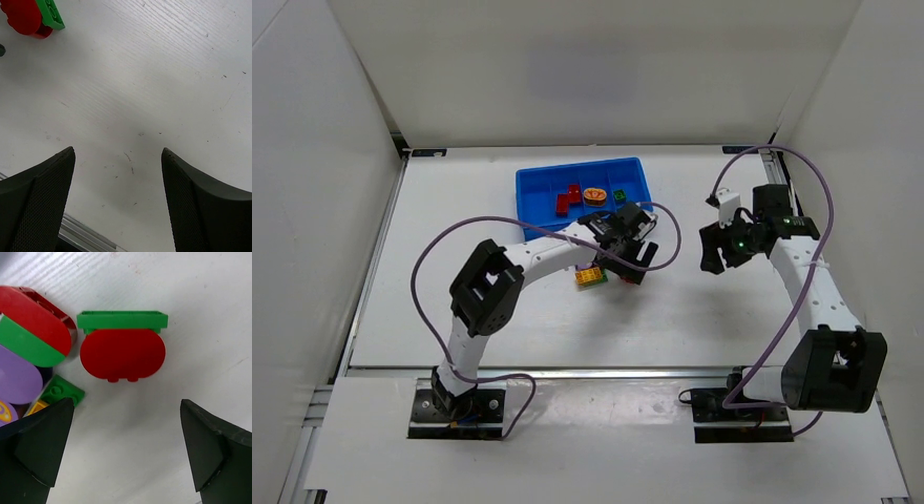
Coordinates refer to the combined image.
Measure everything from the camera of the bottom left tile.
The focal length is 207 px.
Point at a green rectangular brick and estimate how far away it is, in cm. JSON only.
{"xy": [122, 320], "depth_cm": 14.3}
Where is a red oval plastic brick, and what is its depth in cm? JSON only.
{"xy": [122, 353], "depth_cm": 15.2}
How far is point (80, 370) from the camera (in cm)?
18.6
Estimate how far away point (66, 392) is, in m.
0.183
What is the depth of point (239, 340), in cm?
19.0
